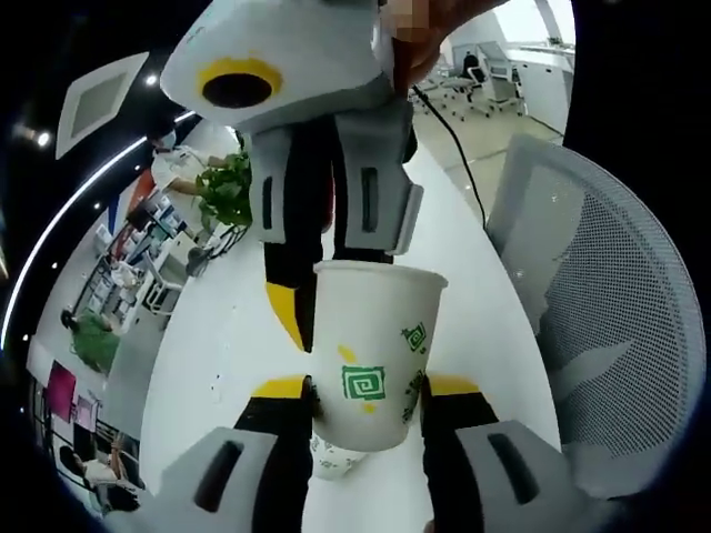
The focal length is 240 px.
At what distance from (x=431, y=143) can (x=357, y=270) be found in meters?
2.78

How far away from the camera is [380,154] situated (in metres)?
0.09

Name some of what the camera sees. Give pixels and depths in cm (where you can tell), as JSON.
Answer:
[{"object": "grey mesh office chair", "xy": [606, 322]}, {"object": "white table", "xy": [212, 333], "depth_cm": 53.6}, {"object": "white paper cup", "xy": [372, 355], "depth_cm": 8.4}, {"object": "potted plant", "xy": [227, 190], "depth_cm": 59.7}]

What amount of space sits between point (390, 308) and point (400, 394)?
0.129 ft

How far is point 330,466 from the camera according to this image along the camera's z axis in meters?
0.19

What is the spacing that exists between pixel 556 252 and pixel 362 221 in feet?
1.12

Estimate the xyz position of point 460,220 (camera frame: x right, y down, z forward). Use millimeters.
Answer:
(180, -85, 396)

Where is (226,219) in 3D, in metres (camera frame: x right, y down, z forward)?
(-0.470, -0.165, 0.707)

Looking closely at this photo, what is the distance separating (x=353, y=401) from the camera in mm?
84

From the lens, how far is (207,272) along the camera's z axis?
83.7 cm

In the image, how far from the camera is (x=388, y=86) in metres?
0.07

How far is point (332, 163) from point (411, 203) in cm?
5.1

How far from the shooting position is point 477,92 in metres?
2.83

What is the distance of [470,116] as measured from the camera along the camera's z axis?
2.48 meters

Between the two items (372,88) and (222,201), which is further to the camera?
(222,201)

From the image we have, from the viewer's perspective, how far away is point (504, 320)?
0.838 ft

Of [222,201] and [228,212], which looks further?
[228,212]

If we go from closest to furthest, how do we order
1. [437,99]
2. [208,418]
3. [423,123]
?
[208,418] → [423,123] → [437,99]
